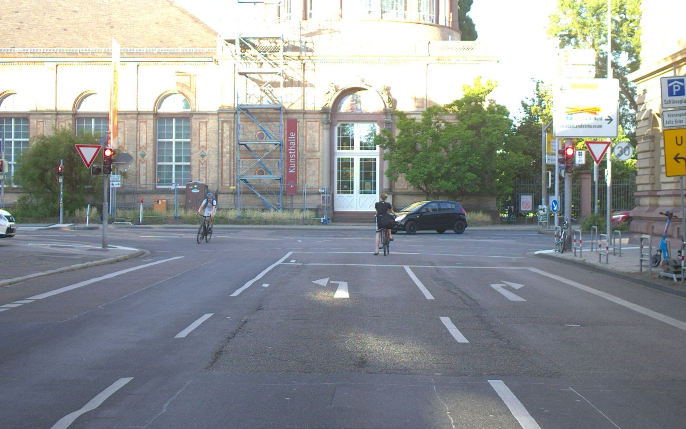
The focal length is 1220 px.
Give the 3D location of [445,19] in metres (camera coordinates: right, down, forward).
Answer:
(6.52, -11.83, 76.43)

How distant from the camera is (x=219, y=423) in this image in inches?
330

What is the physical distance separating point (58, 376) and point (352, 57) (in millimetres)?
61727

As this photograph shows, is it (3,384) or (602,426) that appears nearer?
(602,426)

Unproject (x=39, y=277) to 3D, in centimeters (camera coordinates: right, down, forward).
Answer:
(-602, 134, 2445)

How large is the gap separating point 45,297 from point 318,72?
5304 cm

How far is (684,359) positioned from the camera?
12.4 m

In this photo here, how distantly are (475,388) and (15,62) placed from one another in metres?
67.8

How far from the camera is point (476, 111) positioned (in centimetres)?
6776

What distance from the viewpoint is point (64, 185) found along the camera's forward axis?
6919 cm

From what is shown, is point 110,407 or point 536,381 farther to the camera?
point 536,381

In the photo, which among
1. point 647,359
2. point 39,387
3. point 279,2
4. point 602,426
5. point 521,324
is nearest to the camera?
point 602,426

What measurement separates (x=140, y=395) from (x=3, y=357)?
3130 mm

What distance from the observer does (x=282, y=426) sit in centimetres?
834

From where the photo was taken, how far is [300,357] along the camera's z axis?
11863mm

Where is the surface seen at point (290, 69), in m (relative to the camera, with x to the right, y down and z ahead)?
(-2.84, -7.94, 69.69)

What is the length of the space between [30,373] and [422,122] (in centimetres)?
5733

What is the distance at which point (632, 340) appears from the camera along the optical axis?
14096 millimetres

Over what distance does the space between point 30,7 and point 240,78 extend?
1720cm

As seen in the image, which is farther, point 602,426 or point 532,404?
point 532,404

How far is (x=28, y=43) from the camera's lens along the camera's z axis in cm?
7496

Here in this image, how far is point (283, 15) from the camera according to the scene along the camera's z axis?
2759 inches

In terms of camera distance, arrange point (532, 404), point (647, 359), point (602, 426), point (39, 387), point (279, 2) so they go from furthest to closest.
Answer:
point (279, 2)
point (647, 359)
point (39, 387)
point (532, 404)
point (602, 426)
